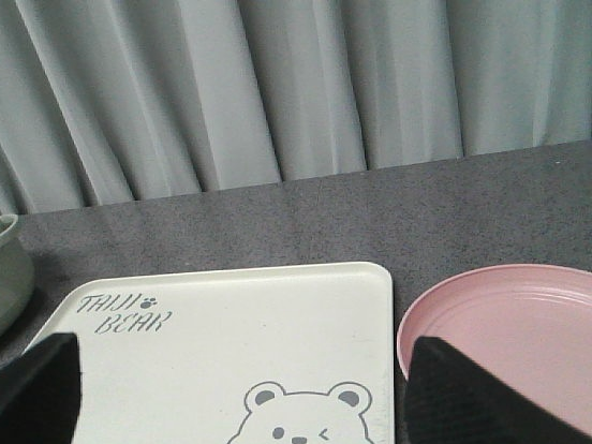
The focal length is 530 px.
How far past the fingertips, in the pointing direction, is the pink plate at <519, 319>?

0.292 m.

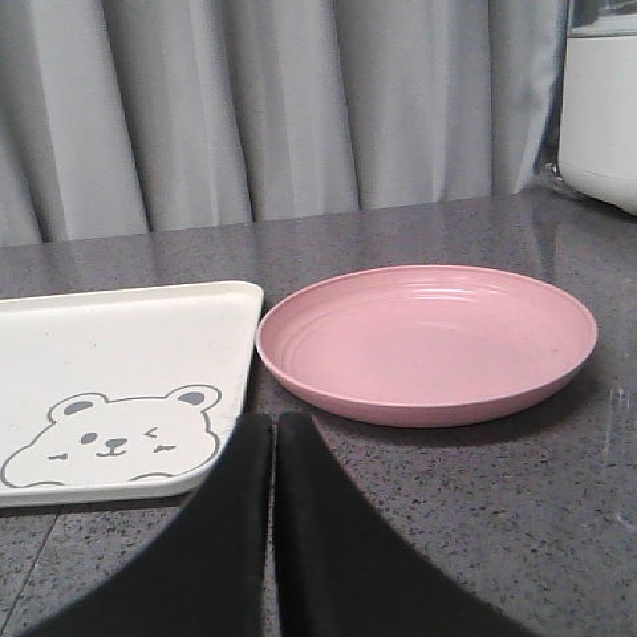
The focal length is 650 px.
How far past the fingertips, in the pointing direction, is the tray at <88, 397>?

0.263 m.

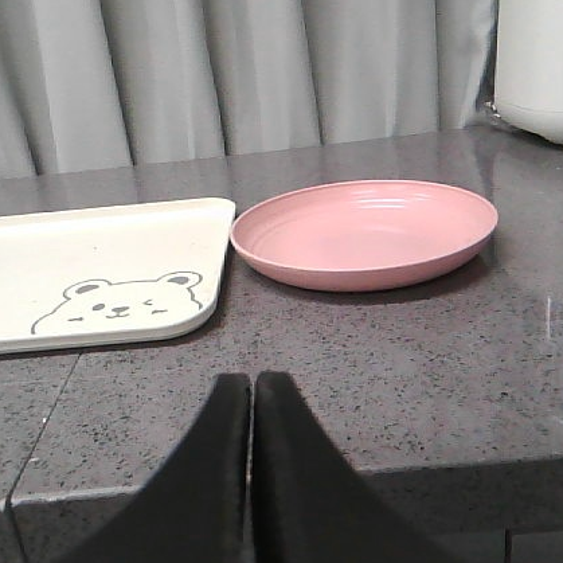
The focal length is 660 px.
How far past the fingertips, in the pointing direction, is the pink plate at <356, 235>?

0.401 m.

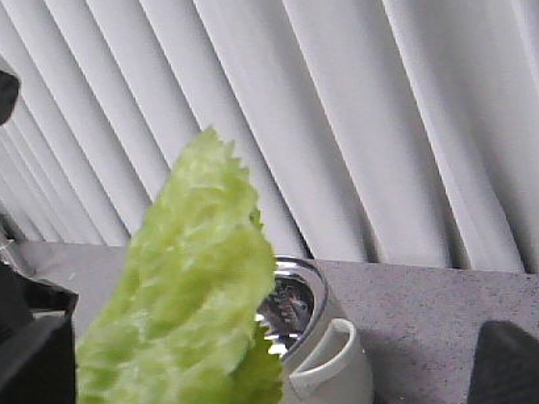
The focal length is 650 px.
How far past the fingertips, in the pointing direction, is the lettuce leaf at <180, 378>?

0.011 m.

